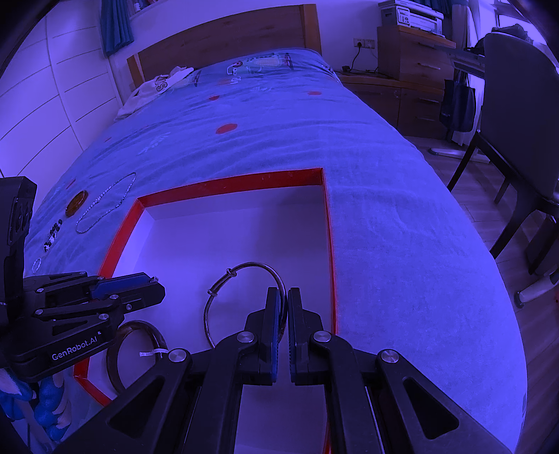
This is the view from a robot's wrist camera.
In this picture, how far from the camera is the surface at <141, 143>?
0.463 m
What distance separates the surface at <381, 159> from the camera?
0.250 m
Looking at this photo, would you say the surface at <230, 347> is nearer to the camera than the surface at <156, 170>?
yes
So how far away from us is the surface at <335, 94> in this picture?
0.536 m
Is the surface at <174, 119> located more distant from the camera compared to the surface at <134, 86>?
no
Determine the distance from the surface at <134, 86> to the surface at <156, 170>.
1.960 m
